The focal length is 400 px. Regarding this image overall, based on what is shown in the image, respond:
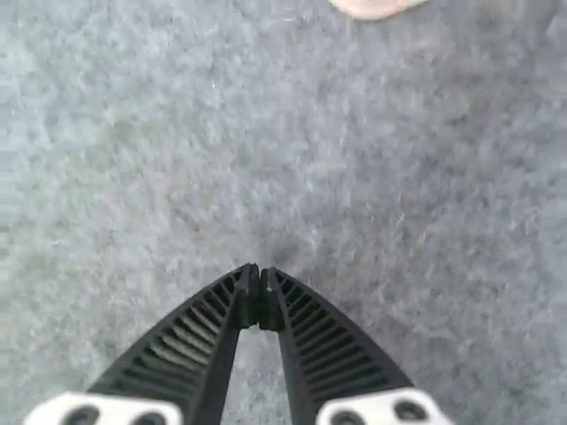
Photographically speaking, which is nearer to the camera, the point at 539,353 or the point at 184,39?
the point at 539,353

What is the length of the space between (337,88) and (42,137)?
117mm

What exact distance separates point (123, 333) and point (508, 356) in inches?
5.25

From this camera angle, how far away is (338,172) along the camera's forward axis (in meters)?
0.148

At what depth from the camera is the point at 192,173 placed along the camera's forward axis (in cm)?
15.2

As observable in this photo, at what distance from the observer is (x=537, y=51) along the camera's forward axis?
0.151 meters

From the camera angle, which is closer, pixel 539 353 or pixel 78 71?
pixel 539 353

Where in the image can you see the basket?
(372, 7)

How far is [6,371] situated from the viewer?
0.473ft

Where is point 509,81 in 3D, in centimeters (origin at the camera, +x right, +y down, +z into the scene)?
(8.2, -4.9, 15.0)

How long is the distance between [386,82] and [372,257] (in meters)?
0.067

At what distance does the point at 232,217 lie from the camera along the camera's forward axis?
148 mm

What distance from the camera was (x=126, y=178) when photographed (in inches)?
6.02

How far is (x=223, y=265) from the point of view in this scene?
0.145 m

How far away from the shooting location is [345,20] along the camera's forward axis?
0.158 metres

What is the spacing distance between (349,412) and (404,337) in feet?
0.227

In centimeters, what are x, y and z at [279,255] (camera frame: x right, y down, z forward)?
(-0.4, 1.5, 14.5)
